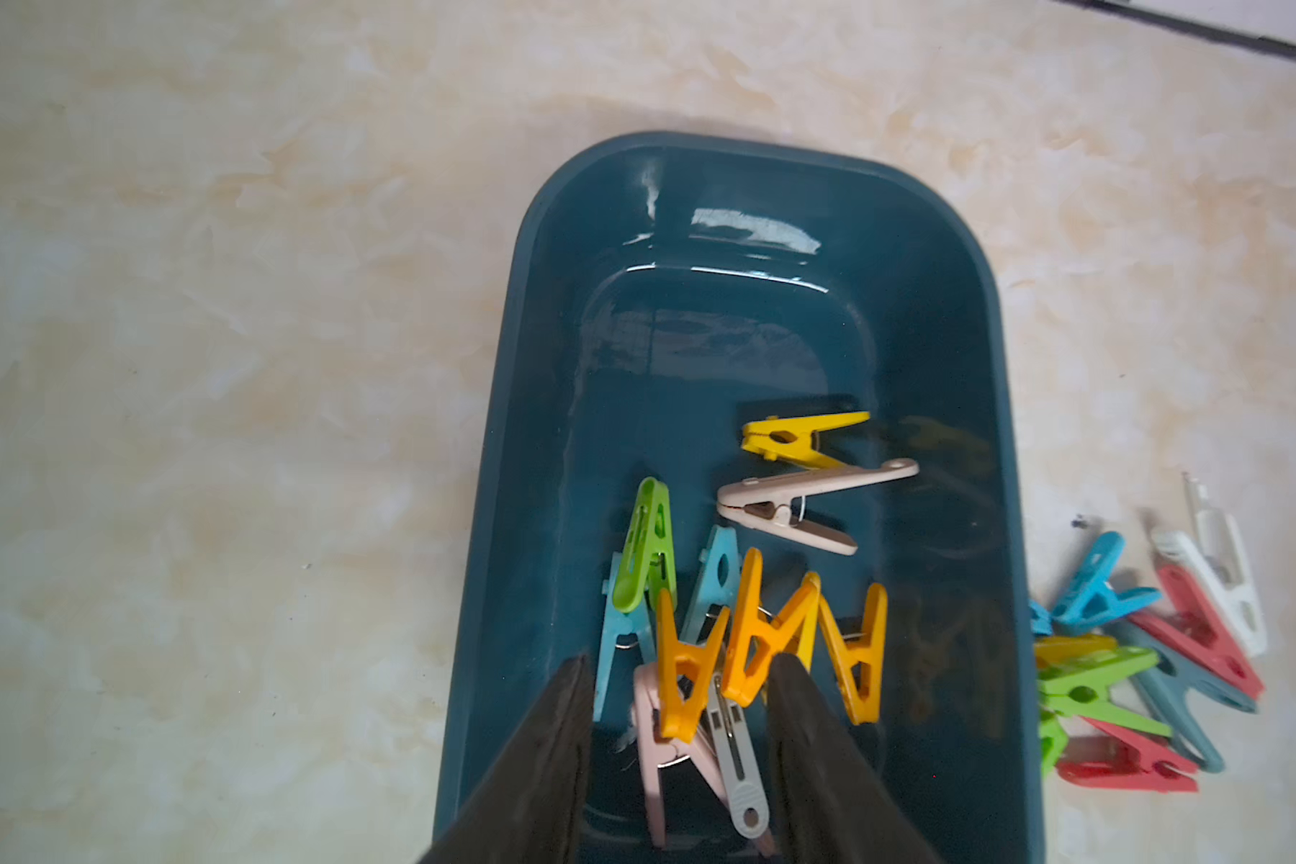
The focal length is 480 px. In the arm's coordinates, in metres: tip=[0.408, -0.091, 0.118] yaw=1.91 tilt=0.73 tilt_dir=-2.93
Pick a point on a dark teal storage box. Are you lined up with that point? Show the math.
Dark teal storage box: at (723, 337)
Spot straight below the gripper: (643, 627)
Offset right in the image ~ 0.034 m
Offset up in the image ~ 0.110 m
Image right, in the arm's axes = (cos(yaw), sin(yaw)) = (cos(1.91), sin(1.91)) = (-0.333, 0.943)
Image up, in the arm's axes = (-sin(yaw), cos(yaw)) = (-0.943, -0.333)
Move = offset right * image right + offset up * image up = 0.034 * (-0.333, 0.943) + 0.110 * (-0.943, -0.333) = (-0.115, -0.005) m
New position = tip + move = (0.408, -0.091) + (-0.115, -0.005) = (0.293, -0.096) m
Length of the move = sqrt((-0.115)**2 + (-0.005)**2) = 0.115 m
Lined up (within 0.02 m)? 0.115 >= 0.02, so no
